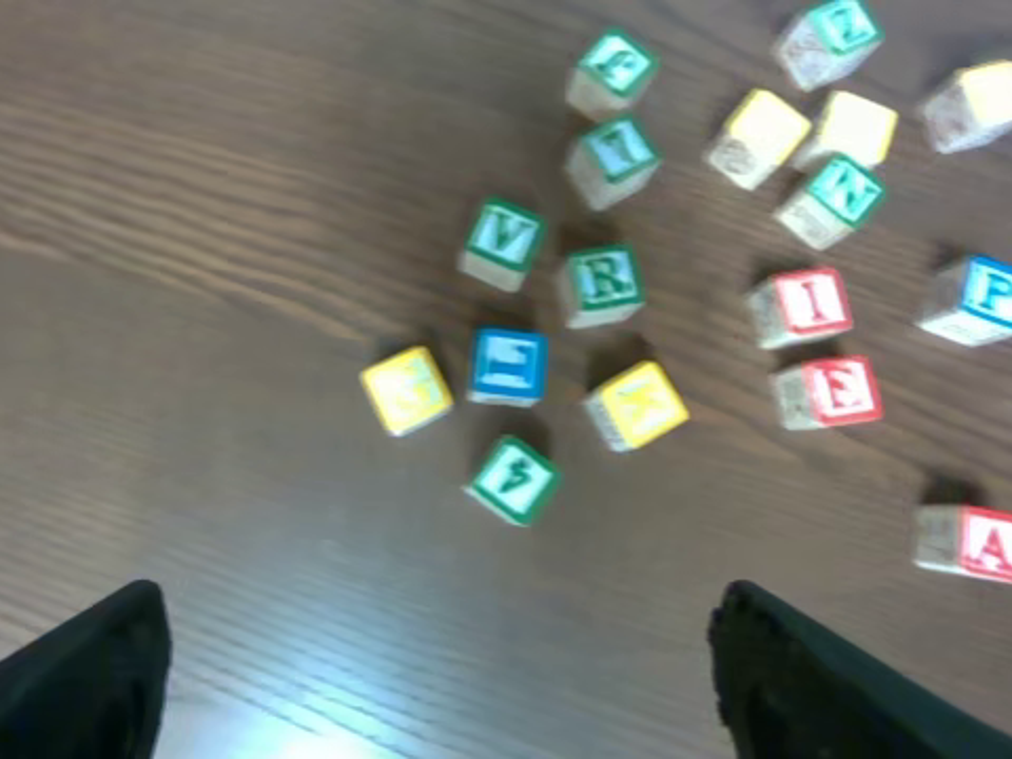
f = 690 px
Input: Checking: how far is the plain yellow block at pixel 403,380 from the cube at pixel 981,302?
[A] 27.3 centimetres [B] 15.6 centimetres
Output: A
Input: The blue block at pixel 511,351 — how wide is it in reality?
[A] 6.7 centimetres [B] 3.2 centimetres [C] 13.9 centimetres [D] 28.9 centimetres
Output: B
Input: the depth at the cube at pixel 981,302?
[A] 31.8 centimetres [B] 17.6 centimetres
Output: A
